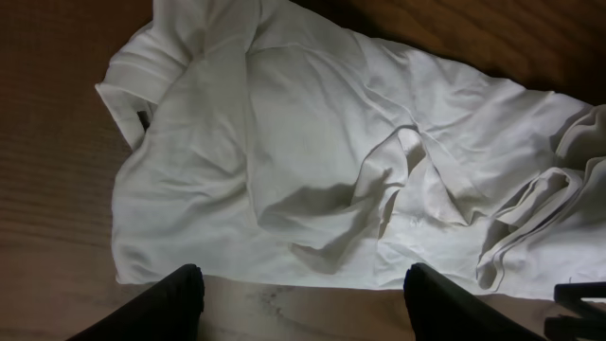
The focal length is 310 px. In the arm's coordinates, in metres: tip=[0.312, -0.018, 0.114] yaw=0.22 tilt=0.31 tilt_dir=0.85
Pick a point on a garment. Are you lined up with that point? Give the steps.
Garment: pixel (335, 161)
Going straight down, the gripper lands at: (264, 186)
Offset right in the image: about 0.043 m
Offset up in the image: about 0.013 m
Image right, in the arm's axes = (cos(yaw), sin(yaw)) = (cos(0.22), sin(0.22)) = (0.976, 0.218)
Image up, in the arm's axes = (-sin(yaw), cos(yaw)) = (-0.218, 0.976)
Move = offset right * image right + offset up * image up = 0.043 * (0.976, 0.218) + 0.013 * (-0.218, 0.976) = (0.039, 0.022) m
Goal = tip + move = (0.312, -0.018) + (0.039, 0.022) = (0.351, 0.004) m
Distance to move = sqrt(0.039^2 + 0.022^2) = 0.045 m
Lined up (within 0.02 m)? 0.045 >= 0.02, so no
